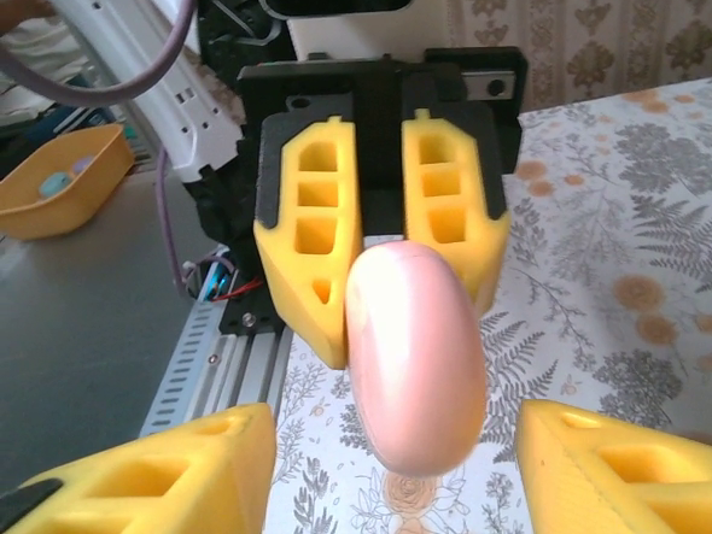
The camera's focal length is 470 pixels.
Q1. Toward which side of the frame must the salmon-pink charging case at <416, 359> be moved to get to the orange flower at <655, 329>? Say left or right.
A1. right

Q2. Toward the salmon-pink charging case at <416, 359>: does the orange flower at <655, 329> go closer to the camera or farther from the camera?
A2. closer

